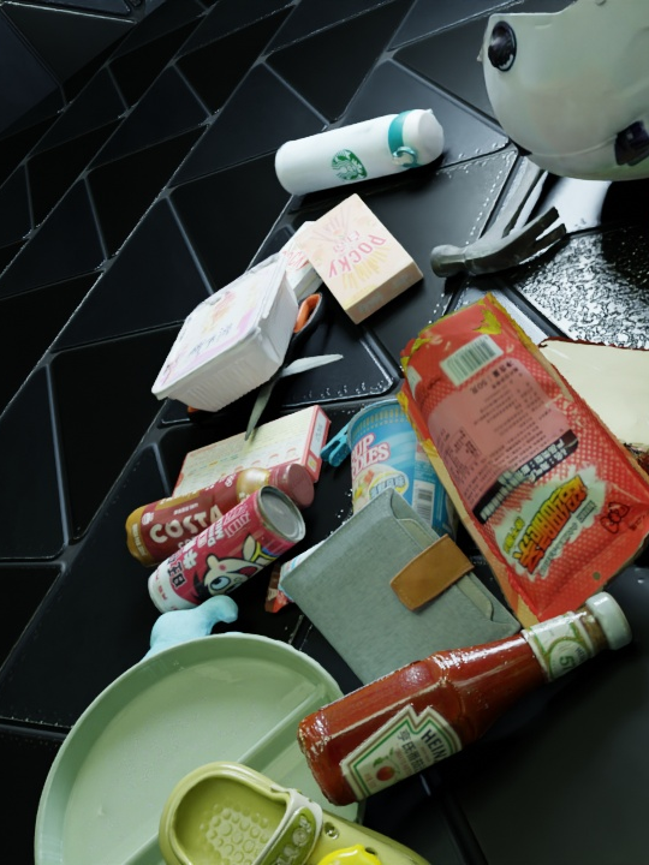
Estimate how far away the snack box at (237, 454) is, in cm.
101.2
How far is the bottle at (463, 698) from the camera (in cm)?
66.0
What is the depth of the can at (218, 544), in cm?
89.9
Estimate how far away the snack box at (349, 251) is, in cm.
114.0
